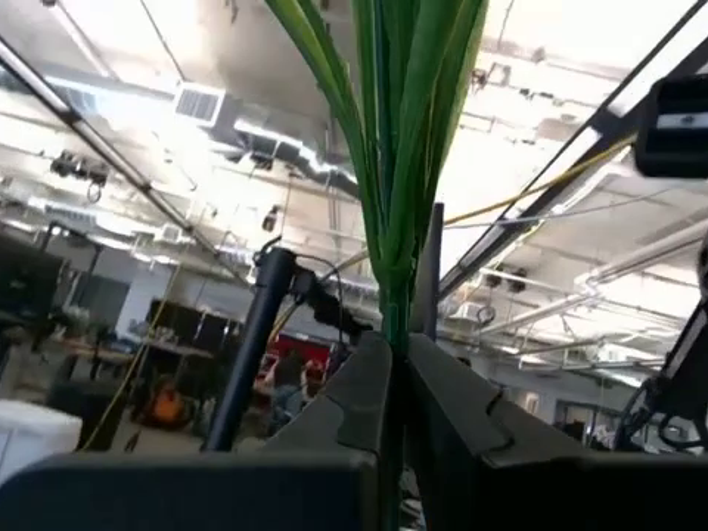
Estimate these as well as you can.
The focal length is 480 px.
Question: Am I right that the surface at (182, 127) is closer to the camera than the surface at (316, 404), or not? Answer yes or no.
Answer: no

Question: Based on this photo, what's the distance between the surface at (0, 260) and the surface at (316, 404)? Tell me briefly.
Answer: The 3D distance between the surface at (0, 260) and the surface at (316, 404) comes to 4.06 m.

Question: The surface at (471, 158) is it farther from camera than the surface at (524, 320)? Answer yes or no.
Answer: no

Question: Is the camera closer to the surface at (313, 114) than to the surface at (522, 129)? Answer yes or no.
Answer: no

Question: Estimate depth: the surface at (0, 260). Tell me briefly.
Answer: Along the camera's viewing axis, the surface at (0, 260) is 3.30 m out.

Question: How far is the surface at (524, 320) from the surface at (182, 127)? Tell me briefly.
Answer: The distance separating the surface at (524, 320) and the surface at (182, 127) is roughly 3.67 m.

